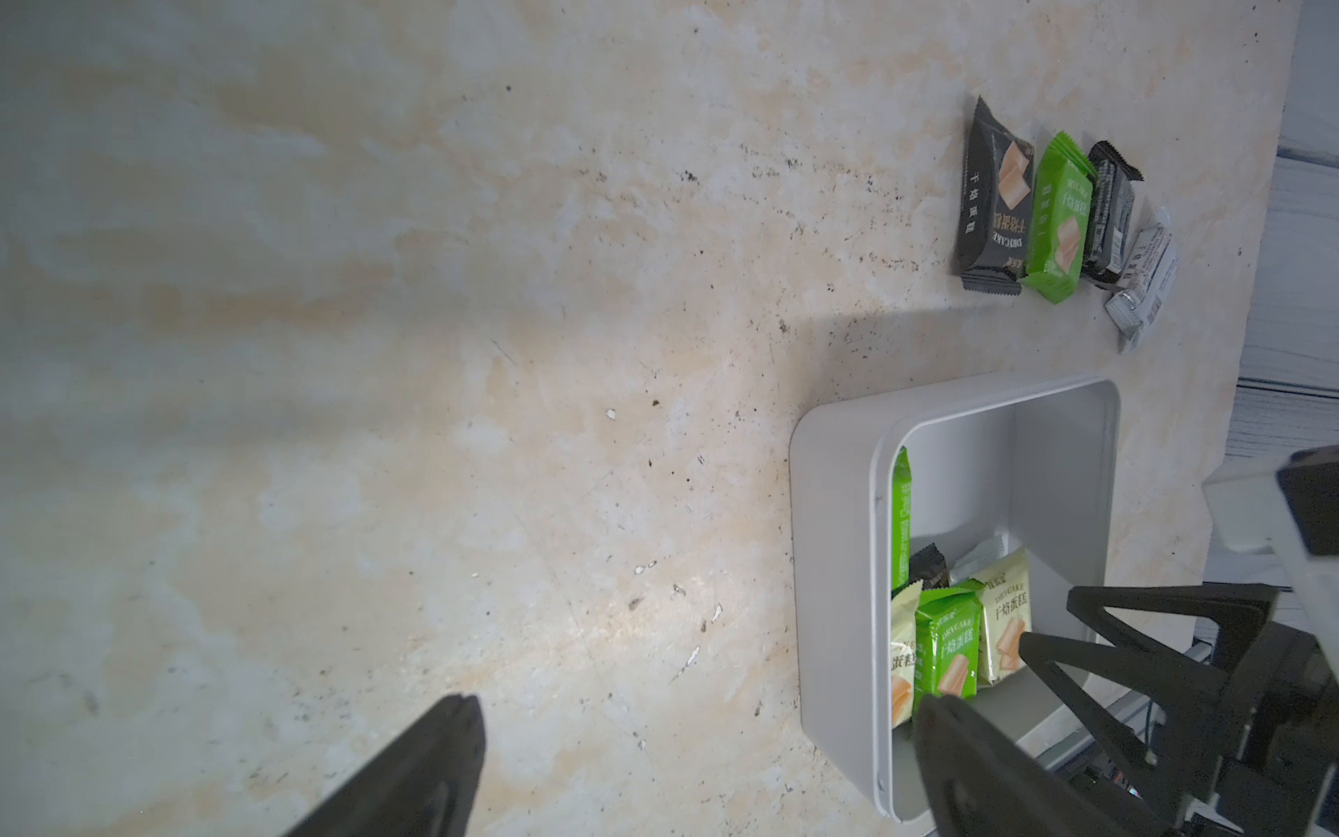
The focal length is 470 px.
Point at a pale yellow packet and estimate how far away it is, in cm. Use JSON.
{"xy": [909, 597], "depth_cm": 23.8}
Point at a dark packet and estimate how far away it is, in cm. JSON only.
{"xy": [992, 219], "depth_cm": 25.1}
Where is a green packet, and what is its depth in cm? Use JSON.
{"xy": [1067, 176], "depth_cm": 28.0}
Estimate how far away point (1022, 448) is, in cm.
30.1
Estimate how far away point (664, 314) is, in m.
0.19
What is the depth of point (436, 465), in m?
0.16
